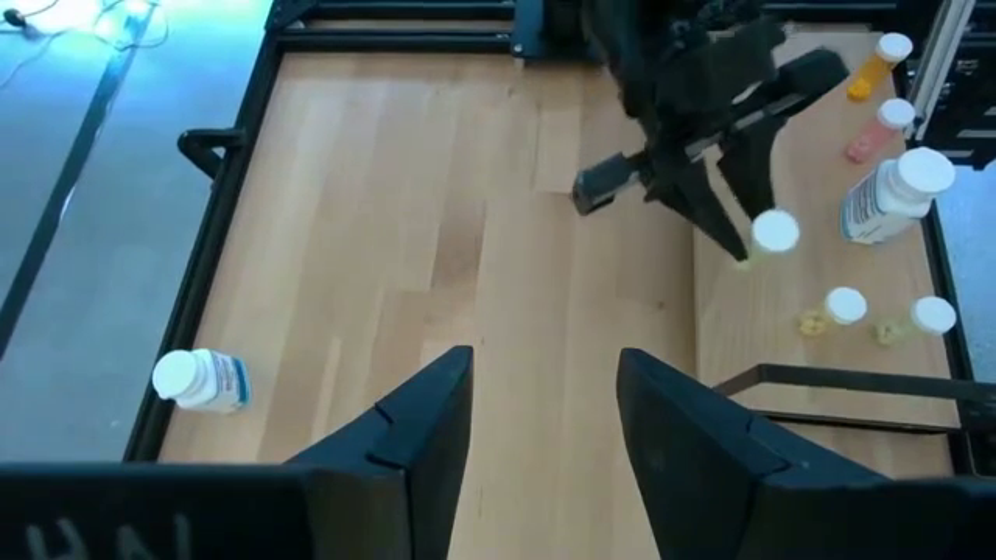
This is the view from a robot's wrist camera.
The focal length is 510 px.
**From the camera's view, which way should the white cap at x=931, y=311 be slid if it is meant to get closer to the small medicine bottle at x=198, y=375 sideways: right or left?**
left

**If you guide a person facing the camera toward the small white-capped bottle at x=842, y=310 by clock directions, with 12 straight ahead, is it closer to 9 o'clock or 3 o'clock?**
9 o'clock

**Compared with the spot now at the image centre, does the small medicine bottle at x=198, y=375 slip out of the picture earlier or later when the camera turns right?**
earlier

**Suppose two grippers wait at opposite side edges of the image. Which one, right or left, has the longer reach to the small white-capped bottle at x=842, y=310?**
left

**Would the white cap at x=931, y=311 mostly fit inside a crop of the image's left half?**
no

